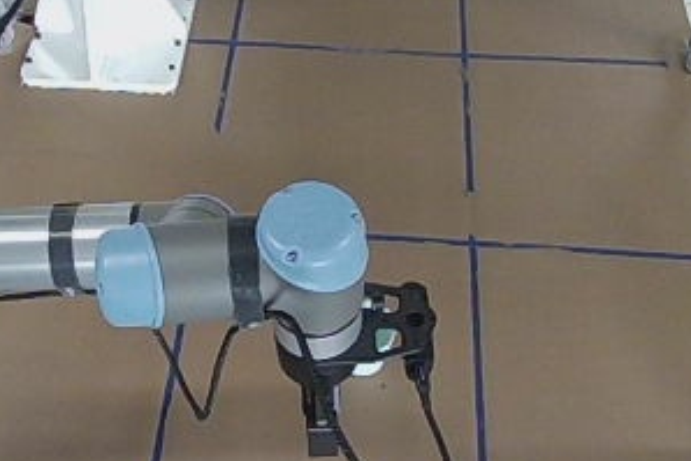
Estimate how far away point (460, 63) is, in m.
1.45
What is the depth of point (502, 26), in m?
1.51
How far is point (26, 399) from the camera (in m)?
1.10
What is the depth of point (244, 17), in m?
1.52
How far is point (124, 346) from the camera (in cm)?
113.9
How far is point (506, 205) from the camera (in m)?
1.28
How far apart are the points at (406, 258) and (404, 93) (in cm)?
33.0
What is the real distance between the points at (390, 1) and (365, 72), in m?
0.20
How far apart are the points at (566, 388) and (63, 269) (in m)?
0.68
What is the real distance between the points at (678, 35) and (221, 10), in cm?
80.0
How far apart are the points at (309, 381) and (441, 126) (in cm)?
74.4
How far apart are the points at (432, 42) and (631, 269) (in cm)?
53.8
